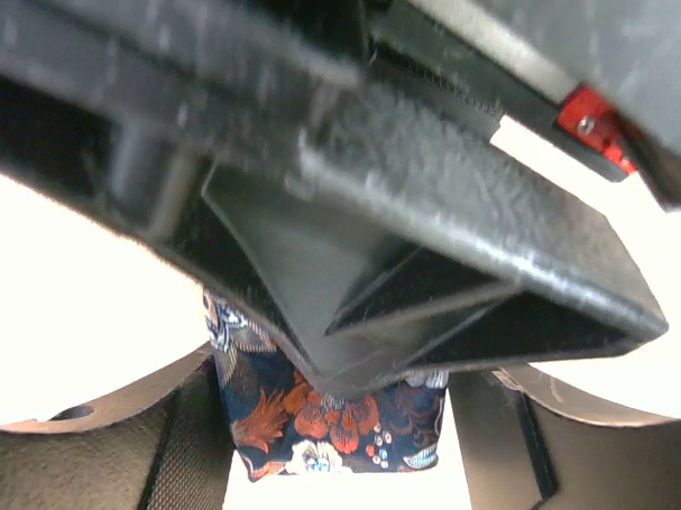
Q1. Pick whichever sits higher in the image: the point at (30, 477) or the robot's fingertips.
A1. In the image, the robot's fingertips appear higher than the point at (30, 477).

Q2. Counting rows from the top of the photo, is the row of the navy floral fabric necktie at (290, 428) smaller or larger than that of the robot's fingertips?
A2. The row number is larger for the navy floral fabric necktie at (290, 428).

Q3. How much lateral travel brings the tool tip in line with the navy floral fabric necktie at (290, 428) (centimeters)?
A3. Roughly 1.5 centimeters to the left.

